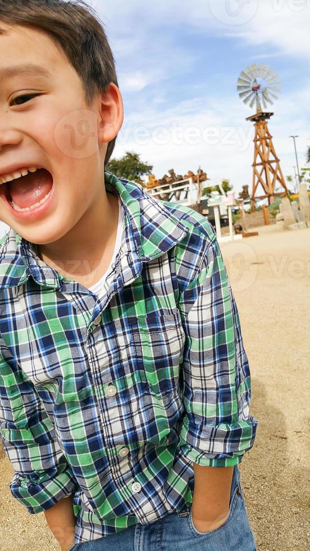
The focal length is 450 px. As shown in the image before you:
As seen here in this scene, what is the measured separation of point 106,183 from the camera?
129cm

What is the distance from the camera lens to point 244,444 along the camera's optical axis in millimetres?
1116

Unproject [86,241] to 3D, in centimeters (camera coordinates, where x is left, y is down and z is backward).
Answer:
(18, -9, -117)

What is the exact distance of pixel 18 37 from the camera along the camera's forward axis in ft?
3.07

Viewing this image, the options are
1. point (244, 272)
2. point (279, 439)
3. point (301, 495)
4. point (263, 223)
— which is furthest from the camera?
point (263, 223)

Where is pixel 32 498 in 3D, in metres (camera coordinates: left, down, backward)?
(0.31, 0.57, -1.14)

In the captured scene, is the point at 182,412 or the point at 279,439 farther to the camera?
the point at 279,439

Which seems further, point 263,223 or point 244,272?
point 263,223

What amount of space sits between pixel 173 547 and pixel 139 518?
0.13 meters

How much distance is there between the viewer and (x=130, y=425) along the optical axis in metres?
1.09

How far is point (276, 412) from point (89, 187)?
215 cm

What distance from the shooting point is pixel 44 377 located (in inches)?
42.3

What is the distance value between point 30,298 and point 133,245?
11.1 inches

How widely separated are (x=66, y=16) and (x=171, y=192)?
1629 cm

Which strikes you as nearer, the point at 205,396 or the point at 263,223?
the point at 205,396

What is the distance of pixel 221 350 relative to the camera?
110 centimetres

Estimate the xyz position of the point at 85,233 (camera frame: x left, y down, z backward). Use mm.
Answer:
(179, -109, -1158)

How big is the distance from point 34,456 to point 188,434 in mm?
398

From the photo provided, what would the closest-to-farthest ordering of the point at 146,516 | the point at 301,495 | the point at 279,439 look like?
1. the point at 146,516
2. the point at 301,495
3. the point at 279,439

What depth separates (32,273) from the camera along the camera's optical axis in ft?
3.52

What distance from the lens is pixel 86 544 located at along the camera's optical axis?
3.89ft

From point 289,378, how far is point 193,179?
1455 centimetres

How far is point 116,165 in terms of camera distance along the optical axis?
32.7 m
